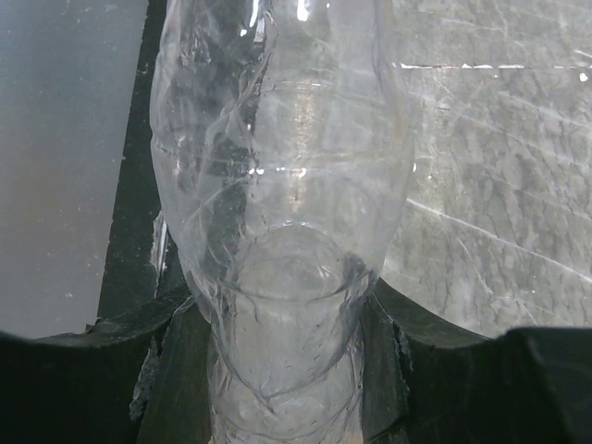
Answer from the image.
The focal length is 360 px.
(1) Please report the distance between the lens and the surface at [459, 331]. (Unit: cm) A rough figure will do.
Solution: Depth: 8 centimeters.
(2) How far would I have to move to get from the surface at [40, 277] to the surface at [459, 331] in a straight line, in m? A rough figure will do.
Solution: roughly 0.36 meters
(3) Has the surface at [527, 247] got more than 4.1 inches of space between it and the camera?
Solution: Yes.
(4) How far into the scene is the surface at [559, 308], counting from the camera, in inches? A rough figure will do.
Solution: 10 inches.
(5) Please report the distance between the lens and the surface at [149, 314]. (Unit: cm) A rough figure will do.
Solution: Roughly 9 centimeters from the viewpoint.
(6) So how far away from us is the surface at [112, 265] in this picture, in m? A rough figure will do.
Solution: Depth: 0.31 meters.
